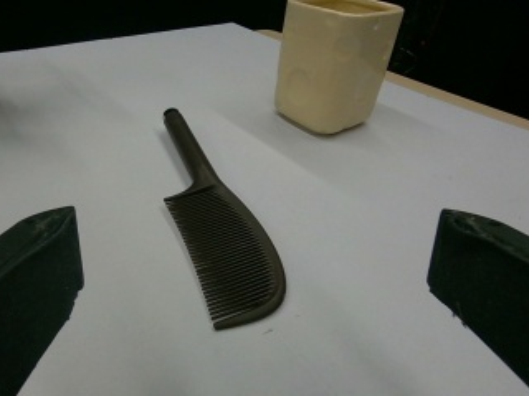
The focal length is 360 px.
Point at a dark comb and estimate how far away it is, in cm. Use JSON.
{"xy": [235, 259], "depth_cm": 21.0}
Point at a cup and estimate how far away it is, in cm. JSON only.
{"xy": [339, 32], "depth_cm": 28.3}
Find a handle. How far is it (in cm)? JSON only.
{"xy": [199, 169], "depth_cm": 27.2}
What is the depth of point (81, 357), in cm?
17.0
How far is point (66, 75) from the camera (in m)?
0.449
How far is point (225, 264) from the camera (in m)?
0.209
